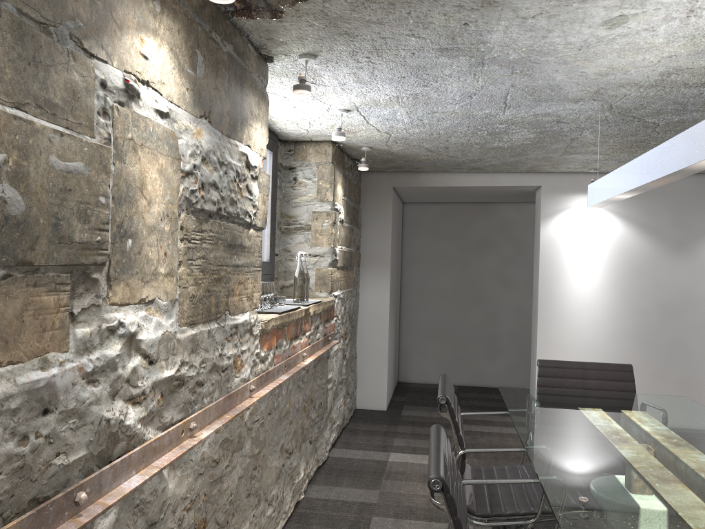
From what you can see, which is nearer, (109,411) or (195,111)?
(109,411)

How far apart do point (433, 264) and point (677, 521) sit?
534 cm

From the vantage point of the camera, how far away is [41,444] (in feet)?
3.78

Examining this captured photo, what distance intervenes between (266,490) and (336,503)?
78cm

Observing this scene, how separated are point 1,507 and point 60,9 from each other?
36.6 inches

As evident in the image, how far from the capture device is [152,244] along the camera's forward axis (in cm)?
159

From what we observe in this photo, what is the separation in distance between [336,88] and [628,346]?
365 cm

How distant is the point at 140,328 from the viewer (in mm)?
1534

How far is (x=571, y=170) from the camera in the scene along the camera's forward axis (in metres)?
5.14

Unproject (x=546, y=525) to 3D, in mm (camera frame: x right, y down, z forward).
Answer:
(995, 1336, 3122)

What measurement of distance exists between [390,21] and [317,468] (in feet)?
9.21

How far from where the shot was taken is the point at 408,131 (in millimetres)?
3836

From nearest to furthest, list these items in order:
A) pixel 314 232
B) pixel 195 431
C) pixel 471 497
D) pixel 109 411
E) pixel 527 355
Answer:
pixel 109 411 → pixel 195 431 → pixel 471 497 → pixel 314 232 → pixel 527 355

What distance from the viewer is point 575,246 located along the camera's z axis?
5251 mm

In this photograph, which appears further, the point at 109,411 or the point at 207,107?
the point at 207,107

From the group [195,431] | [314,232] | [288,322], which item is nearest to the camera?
[195,431]

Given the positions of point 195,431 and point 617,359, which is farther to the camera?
point 617,359

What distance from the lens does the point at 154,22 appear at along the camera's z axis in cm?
157

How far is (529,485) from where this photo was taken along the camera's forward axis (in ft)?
7.98

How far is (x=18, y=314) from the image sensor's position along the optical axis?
1.10m

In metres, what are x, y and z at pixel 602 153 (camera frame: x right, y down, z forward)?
(1.79, -0.79, 4.38)

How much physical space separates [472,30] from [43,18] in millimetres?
1477

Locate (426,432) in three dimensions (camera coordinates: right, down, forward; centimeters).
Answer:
(58, 132, 481)
